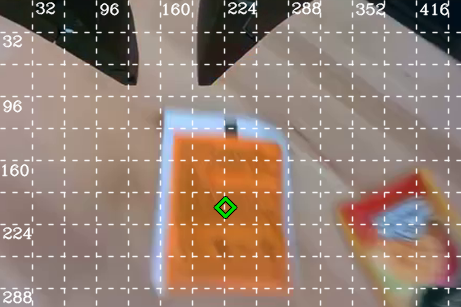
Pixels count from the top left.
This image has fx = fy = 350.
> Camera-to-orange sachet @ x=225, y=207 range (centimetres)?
15.9 cm
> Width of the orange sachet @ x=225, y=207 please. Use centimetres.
6.7 cm
